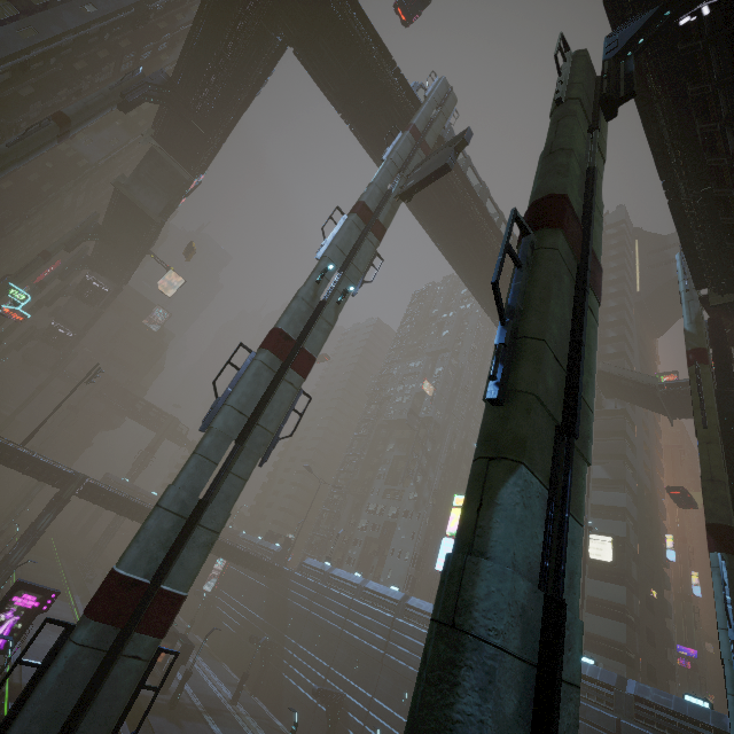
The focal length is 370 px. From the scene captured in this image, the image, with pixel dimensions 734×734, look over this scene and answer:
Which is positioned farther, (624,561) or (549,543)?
(624,561)

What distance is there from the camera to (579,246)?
6844 millimetres

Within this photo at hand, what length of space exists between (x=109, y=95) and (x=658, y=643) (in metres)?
70.5

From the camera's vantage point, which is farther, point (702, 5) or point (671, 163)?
point (671, 163)

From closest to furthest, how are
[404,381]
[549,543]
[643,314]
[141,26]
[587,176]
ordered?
[549,543], [587,176], [141,26], [643,314], [404,381]

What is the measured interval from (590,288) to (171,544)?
1256 cm

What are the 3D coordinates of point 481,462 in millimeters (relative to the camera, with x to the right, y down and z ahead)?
(1366, 1147, 4395)

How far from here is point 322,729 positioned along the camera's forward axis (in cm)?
3256

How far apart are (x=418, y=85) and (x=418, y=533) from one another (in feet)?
178

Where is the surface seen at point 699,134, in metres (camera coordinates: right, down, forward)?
(11.79, -8.25, 13.03)

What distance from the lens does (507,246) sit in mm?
5547

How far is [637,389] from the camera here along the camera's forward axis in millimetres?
37906

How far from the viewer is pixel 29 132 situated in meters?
23.8

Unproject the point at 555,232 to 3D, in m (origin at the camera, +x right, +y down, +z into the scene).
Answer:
(3.24, -2.32, 6.31)

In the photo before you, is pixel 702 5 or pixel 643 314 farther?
pixel 643 314

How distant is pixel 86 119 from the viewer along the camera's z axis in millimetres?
27469

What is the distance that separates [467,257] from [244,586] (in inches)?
2069

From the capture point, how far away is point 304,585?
147ft

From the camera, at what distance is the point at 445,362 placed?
7094 cm

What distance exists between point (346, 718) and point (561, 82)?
145ft

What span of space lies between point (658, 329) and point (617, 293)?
37.3 feet

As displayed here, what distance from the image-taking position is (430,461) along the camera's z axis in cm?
6250

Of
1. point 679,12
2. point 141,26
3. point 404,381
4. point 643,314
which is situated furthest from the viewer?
point 404,381
